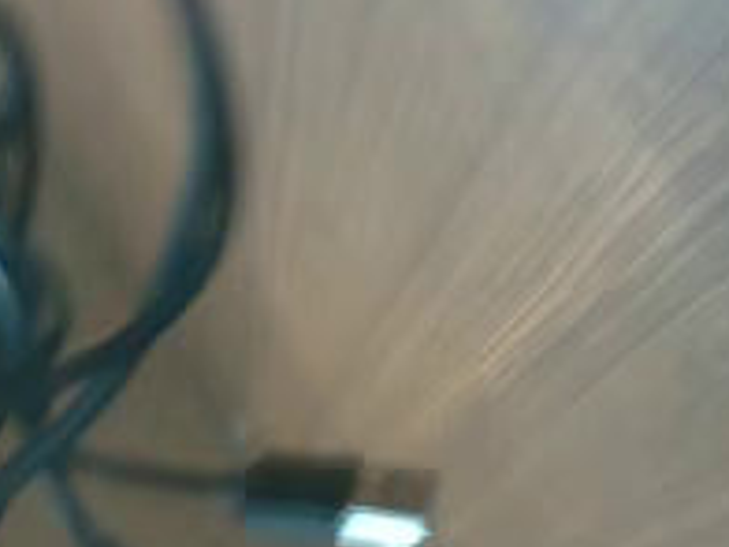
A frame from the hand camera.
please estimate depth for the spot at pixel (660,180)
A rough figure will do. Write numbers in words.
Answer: Two hundred seventy-two millimetres
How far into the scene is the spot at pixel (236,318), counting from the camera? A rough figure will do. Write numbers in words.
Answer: Six hundred ninety-two millimetres
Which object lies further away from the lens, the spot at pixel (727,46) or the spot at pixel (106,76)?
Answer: The spot at pixel (106,76)
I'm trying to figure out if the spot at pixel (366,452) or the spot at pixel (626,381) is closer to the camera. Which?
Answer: The spot at pixel (626,381)
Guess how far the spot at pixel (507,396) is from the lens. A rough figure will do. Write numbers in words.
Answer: Four hundred thirteen millimetres
